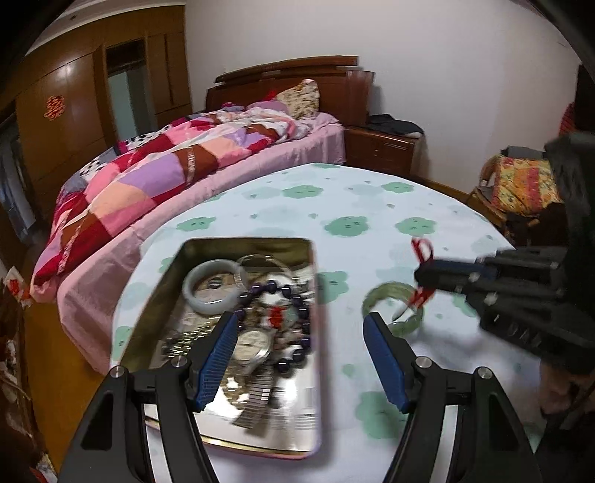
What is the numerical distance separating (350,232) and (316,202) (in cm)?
9.0

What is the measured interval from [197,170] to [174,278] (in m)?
0.765

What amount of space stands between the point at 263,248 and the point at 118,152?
1.914m

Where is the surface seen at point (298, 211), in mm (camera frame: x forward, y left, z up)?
(345, 3, 68)

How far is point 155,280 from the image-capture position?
0.243 metres

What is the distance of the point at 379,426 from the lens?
13.0cm

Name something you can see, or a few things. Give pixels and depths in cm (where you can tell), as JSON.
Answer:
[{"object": "red cord", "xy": [422, 253]}, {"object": "open metal tin", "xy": [193, 256], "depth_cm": 24.8}, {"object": "patterned cushion", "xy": [524, 186]}, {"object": "pale bangle", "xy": [212, 286]}, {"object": "patchwork quilt", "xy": [156, 175], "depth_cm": 70.0}, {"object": "green jade bangle", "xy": [387, 294]}]

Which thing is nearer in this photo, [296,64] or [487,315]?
[487,315]

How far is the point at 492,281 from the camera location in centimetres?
9.9

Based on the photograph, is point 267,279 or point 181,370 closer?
point 181,370

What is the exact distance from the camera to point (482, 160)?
1234mm

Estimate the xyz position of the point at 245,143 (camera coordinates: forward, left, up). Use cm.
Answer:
(103.9, 27.8, 57.0)

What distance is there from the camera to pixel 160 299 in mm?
188

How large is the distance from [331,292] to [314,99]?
5.701 ft

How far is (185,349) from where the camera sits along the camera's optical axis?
0.571 feet

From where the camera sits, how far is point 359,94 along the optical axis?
134.0 cm

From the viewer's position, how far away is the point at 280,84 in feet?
5.251

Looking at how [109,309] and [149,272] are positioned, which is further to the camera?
[109,309]
